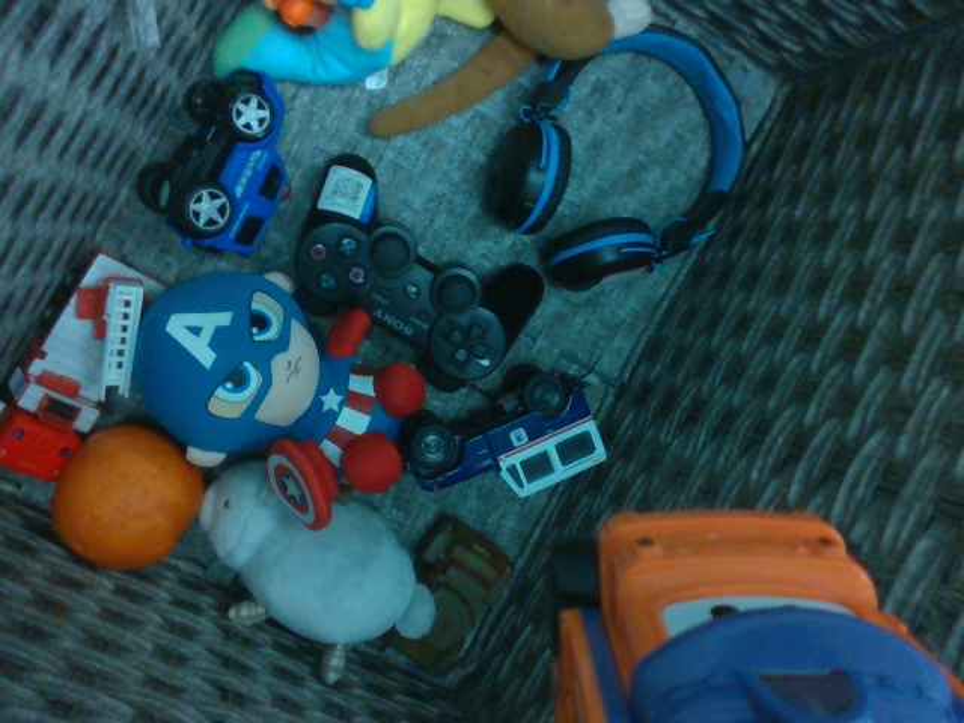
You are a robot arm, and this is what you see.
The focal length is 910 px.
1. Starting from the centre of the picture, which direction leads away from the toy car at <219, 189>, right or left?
right
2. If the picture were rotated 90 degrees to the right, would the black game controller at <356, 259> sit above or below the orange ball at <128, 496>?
below
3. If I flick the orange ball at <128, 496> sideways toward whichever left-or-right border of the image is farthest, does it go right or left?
right
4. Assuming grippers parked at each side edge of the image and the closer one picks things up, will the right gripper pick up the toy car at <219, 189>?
no
